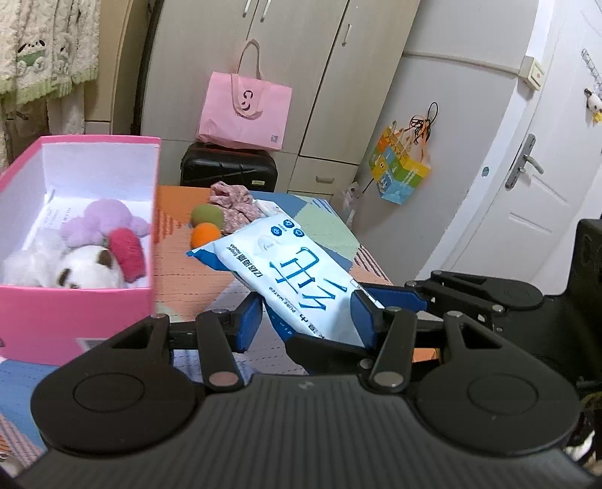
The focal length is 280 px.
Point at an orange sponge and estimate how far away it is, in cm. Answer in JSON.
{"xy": [205, 233], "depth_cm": 33.7}
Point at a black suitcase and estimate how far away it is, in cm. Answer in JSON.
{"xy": [229, 169], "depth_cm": 94.7}
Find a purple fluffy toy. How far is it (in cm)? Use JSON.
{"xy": [103, 222], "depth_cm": 28.5}
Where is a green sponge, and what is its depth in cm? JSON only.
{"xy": [206, 215], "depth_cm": 37.1}
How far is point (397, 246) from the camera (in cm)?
110.4
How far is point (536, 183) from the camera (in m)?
0.82
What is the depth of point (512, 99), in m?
0.61
